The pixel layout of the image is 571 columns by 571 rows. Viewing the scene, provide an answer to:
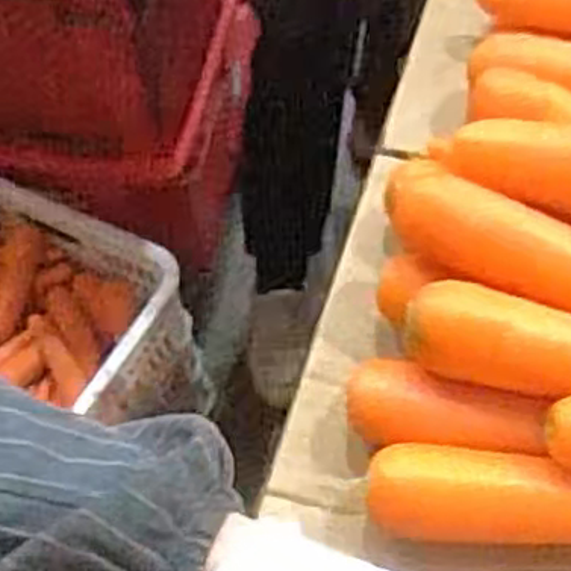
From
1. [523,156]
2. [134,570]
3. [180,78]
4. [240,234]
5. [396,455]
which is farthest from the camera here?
[240,234]

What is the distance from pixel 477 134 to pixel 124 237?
811mm

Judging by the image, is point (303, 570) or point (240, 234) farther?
point (240, 234)

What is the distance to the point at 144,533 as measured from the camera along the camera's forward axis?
284 millimetres

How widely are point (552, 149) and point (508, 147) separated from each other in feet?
0.068

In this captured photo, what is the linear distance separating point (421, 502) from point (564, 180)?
162mm

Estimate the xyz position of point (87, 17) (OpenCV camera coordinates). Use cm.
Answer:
(-19.5, -26.4, 105.5)

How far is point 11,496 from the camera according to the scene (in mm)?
299

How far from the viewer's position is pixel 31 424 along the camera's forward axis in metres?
0.312

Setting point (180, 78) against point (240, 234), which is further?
point (240, 234)

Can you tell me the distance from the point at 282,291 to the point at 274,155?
0.195 metres

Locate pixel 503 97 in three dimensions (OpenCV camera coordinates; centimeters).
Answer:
(10.5, -9.0, 48.4)

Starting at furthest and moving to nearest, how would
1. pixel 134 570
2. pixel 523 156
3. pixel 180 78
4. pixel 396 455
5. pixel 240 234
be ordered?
pixel 240 234
pixel 180 78
pixel 523 156
pixel 396 455
pixel 134 570

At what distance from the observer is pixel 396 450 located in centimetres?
42.4

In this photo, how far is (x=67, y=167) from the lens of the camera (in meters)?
1.294

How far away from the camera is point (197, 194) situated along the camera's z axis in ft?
4.411

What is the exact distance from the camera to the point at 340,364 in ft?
1.561

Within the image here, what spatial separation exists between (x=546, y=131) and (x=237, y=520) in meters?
0.251

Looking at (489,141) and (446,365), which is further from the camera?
(489,141)

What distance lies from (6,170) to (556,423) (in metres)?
0.986

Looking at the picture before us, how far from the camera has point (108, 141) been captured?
50.72 inches

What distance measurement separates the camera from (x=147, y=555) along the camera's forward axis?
11.20 inches

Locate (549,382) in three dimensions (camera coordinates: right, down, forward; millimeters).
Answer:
(112, 41, 417)
